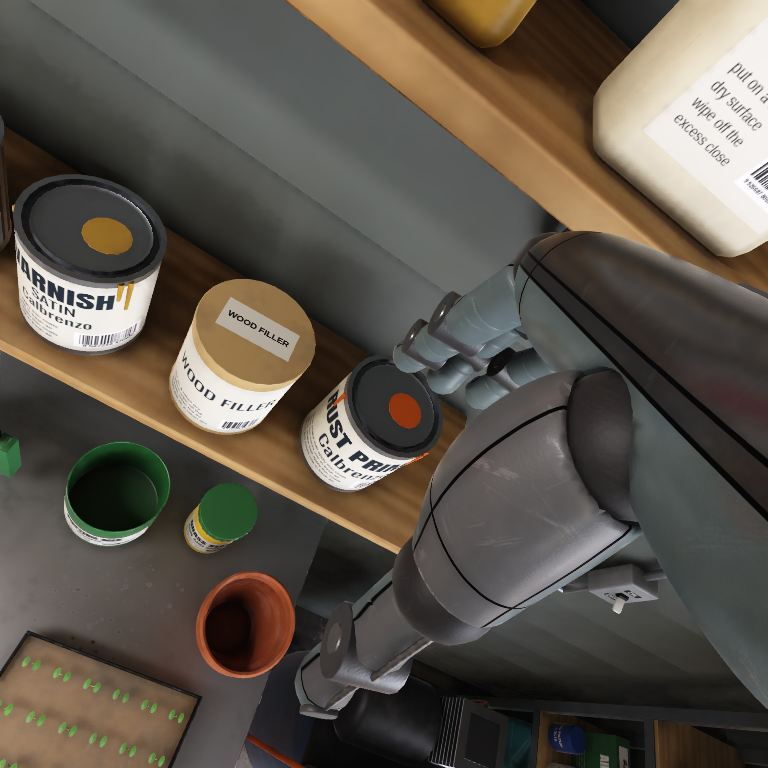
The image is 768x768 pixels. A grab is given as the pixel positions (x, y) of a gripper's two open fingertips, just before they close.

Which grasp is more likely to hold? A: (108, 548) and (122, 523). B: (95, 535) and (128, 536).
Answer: A

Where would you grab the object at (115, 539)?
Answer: [[99, 552], [103, 517]]

